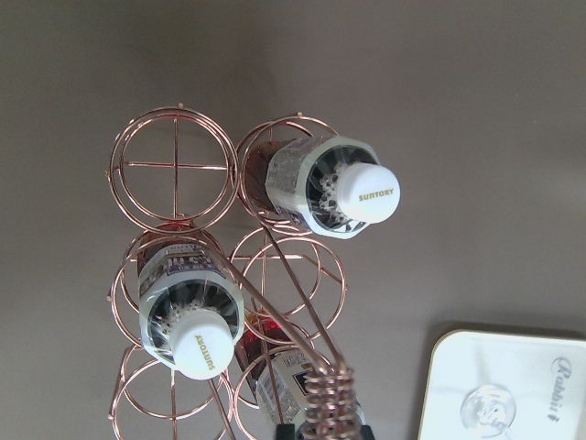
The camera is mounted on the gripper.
A string stretched from the surface at column 460, row 370 to the surface at column 356, row 134 would measure 12.1 inches.
The depth at the surface at column 356, row 134 is 18.1 inches.
The surface at column 452, row 240 appears at a camera distance of 19.1 inches.
The photo places the surface at column 506, row 181 at a depth of 18.8 inches.
The surface at column 506, row 181 and the surface at column 159, row 170 sit about 15.0 inches from each other.
The camera is separated from the surface at column 473, row 372 by 20.2 inches.
